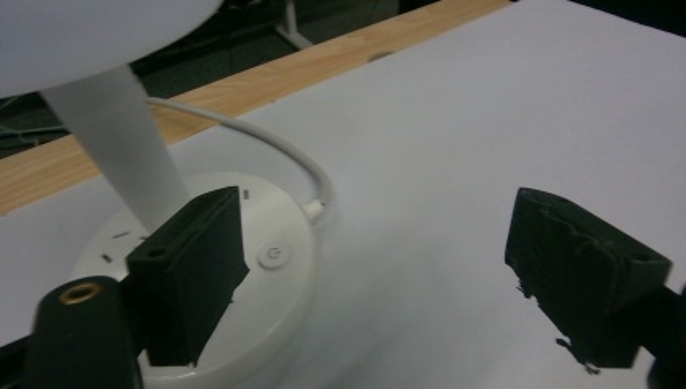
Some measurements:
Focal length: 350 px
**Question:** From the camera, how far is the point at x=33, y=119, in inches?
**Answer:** 49.9 in.

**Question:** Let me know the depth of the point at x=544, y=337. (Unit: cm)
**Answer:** The point at x=544, y=337 sits about 17.2 cm away.

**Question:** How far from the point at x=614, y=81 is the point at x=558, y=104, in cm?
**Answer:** Close to 7.0 cm.

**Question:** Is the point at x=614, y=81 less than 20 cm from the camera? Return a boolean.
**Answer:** false

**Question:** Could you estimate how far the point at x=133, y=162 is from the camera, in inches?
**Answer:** The camera is 4.5 in from the point at x=133, y=162.

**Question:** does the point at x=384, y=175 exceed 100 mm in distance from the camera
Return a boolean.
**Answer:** true

